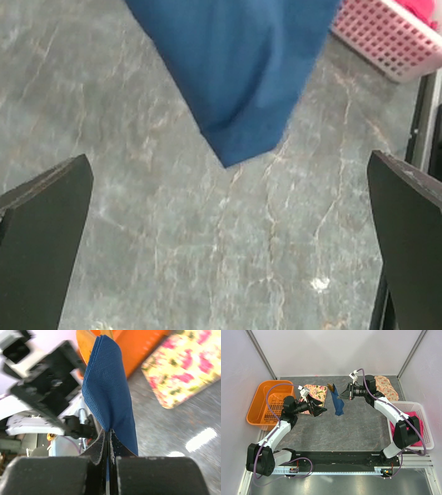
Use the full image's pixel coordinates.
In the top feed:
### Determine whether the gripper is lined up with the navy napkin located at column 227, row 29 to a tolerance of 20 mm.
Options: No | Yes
Yes

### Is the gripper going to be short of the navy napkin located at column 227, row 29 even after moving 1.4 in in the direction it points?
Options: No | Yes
Yes

